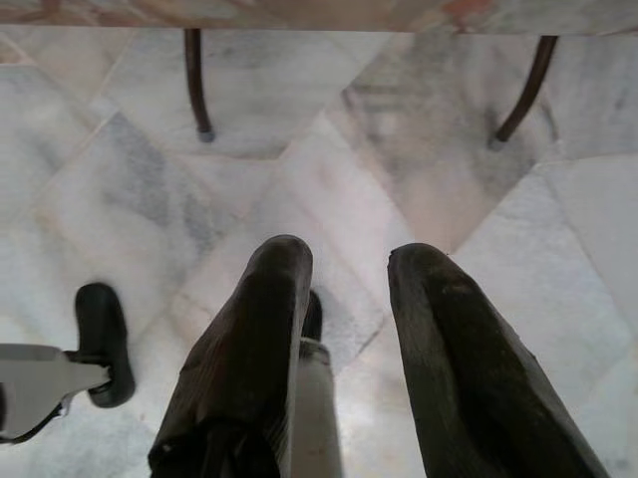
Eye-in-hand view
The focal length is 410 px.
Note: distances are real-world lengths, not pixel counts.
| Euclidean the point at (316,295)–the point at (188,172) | 28.8 cm. |
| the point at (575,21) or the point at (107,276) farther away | The point at (107,276). |
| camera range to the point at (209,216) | 65.4 cm. |
